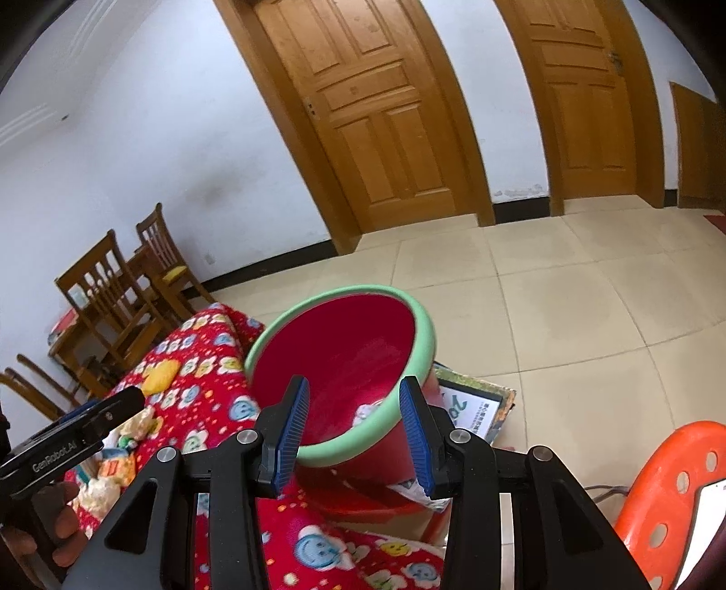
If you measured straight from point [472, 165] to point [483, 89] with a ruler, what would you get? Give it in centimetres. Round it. 43 centimetres
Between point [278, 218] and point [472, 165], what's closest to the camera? point [472, 165]
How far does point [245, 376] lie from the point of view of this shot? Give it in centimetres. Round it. 33 centimetres
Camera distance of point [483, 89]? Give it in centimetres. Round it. 91 centimetres
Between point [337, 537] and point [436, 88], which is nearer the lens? point [337, 537]
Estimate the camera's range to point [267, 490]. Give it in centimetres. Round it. 6 centimetres
